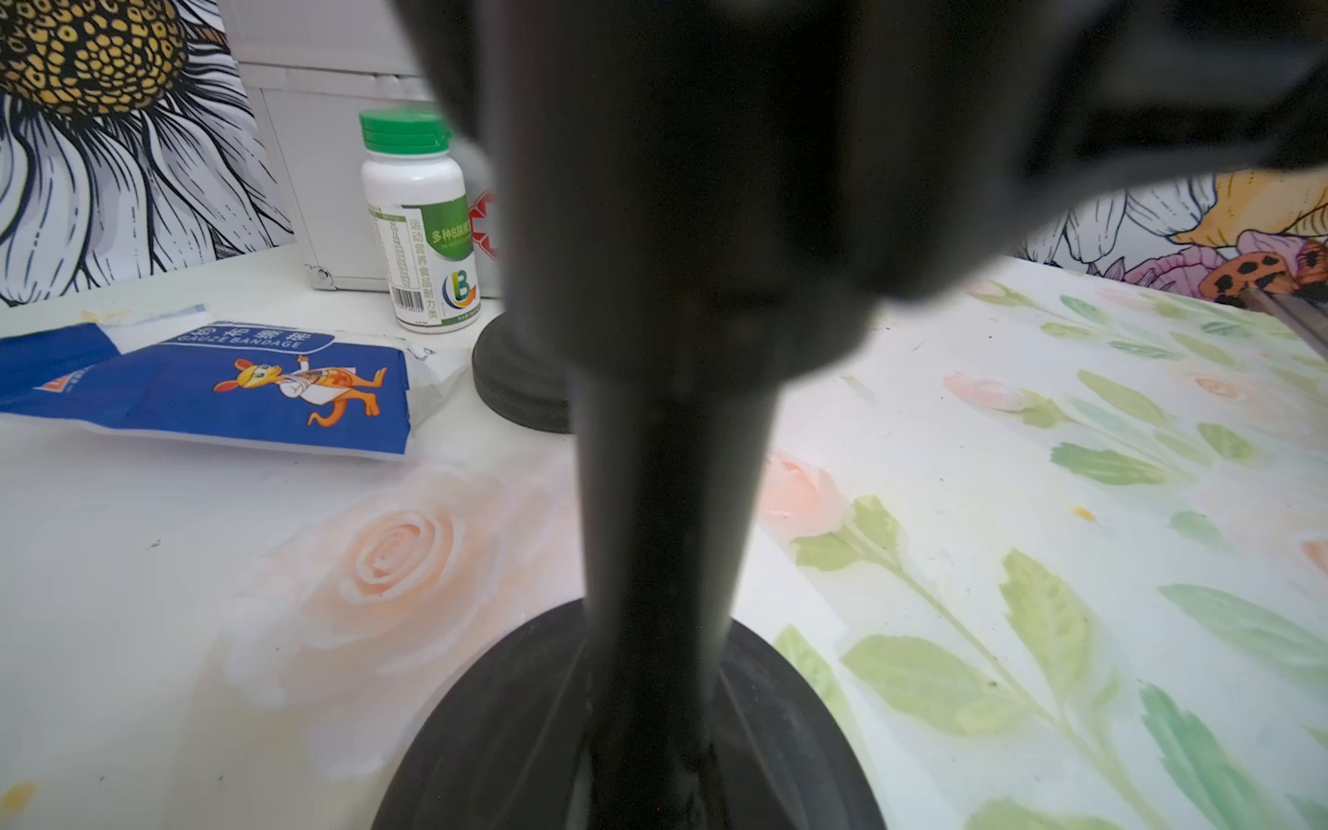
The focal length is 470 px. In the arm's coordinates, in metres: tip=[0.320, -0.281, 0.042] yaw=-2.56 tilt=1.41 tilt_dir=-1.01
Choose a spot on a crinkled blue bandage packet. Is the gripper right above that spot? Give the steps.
Crinkled blue bandage packet: at (215, 388)
Going straight down, the gripper lands at: (635, 758)
Offset right in the picture ~ -0.165 m
Offset up in the picture ~ 0.100 m
Picture right, in the arm's axes = (cos(yaw), sin(yaw)) = (cos(-2.56), sin(-2.56)) = (-0.836, -0.549)
Picture up, in the arm's axes = (-sin(yaw), cos(yaw)) = (0.549, -0.836)
Move = offset right * picture right + offset up * picture up = -0.165 * (-0.836, -0.549) + 0.100 * (0.549, -0.836) = (0.193, 0.007) m
Goal = tip + move = (0.320, -0.281) + (0.193, 0.007) = (0.513, -0.274) m
Length of the move = sqrt(0.193**2 + 0.007**2) = 0.193 m
Lined up (within 0.02 m)? 0.193 >= 0.02, so no
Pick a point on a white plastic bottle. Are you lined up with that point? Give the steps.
White plastic bottle: at (420, 223)
Going straight down, the gripper lands at: (635, 758)
Offset right in the picture ~ -0.123 m
Offset up in the picture ~ 0.208 m
Picture right, in the arm's axes = (cos(yaw), sin(yaw)) = (cos(-2.56), sin(-2.56)) = (-0.836, -0.549)
Picture up, in the arm's axes = (-sin(yaw), cos(yaw)) = (0.549, -0.836)
Move = offset right * picture right + offset up * picture up = -0.123 * (-0.836, -0.549) + 0.208 * (0.549, -0.836) = (0.217, -0.106) m
Goal = tip + move = (0.320, -0.281) + (0.217, -0.106) = (0.537, -0.387) m
Length of the move = sqrt(0.217**2 + (-0.106)**2) = 0.242 m
Lined up (within 0.02 m)? 0.242 >= 0.02, so no
